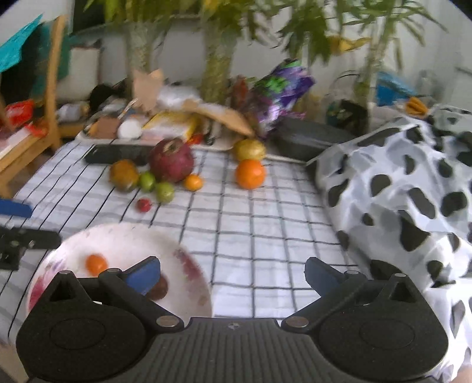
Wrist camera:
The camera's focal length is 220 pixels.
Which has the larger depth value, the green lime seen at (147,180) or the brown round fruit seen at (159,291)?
the green lime

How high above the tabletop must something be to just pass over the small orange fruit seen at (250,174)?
1.8 in

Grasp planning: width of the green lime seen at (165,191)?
1.1 in

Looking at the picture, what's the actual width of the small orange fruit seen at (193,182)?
1.1 in

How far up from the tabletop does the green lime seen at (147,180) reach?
0.9 in

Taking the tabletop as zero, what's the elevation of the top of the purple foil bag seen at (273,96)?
8.0 in

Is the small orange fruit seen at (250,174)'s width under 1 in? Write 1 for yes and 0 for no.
0

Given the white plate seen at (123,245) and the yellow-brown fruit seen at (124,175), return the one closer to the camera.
the white plate

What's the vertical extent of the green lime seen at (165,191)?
0.9 in

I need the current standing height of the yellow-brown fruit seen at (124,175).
1.4 in

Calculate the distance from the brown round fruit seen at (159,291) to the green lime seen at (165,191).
6.4 in

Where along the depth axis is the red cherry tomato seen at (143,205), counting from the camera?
11.8 in

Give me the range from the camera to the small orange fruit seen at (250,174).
14.0 in

